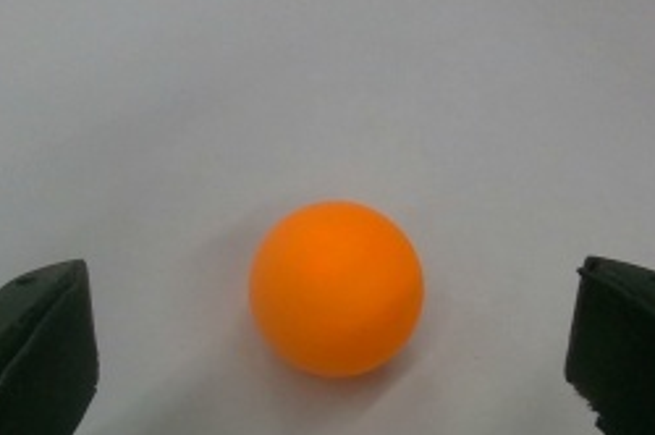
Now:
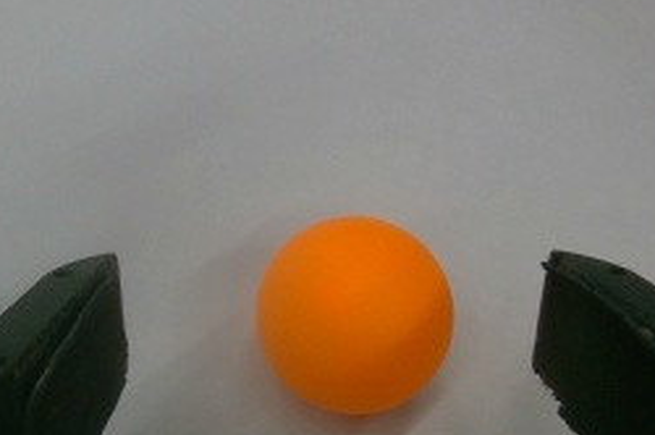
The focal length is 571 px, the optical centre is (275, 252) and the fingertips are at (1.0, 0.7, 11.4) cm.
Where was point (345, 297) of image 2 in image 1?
[329, 274]
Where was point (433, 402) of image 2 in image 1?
[406, 368]
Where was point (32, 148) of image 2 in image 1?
[28, 140]
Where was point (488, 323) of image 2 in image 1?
[458, 301]
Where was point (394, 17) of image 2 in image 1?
[378, 14]
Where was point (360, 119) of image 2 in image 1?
[345, 112]
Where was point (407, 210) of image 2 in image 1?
[389, 200]
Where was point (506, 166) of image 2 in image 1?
[487, 159]
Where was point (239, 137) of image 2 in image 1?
[229, 129]
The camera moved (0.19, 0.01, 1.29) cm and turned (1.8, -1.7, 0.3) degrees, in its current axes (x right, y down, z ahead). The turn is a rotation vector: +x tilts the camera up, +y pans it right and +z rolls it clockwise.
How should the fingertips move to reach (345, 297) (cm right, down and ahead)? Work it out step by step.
In image 1: (329, 274)
Lens distortion: small
With the camera's turn undone = (329, 274) rotated by (-1.8, 1.7, -0.3) degrees = (346, 292)
Shift in y = 292 - 297 = -5 px, too small to triangulate
Depth ~ 10.2 cm
Right of the camera = (x - centre x) * depth / focal length = (345 - 275) * 10.2 / 571 = 1.3 cm
Down from the camera = (y - centre y) * depth / focal length = (297 - 252) * 10.2 / 571 = 0.8 cm
Offset = (right, down, depth) - fingertips = (1.3, 0.8, 10.2) - (1.0, 0.7, 11.4) = (0.3, 0.1, -1.2) cm
Would the fingertips close on that exact spot? yes
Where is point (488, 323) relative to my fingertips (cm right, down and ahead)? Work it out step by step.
In image 1: (458, 301)
Lens distortion: small, but the parallax is too slight for a reliable depth
Depth ~ 14.1 cm
Right of the camera = (x - centre x) * depth / focal length = (488 - 275) * 14.1 / 571 = 5.3 cm
Down from the camera = (y - centre y) * depth / focal length = (323 - 252) * 14.1 / 571 = 1.8 cm
Offset = (right, down, depth) - fingertips = (5.3, 1.8, 14.1) - (1.0, 0.7, 11.4) = (4.3, 1.1, 2.7) cm
Would the fingertips close on that exact spot? no
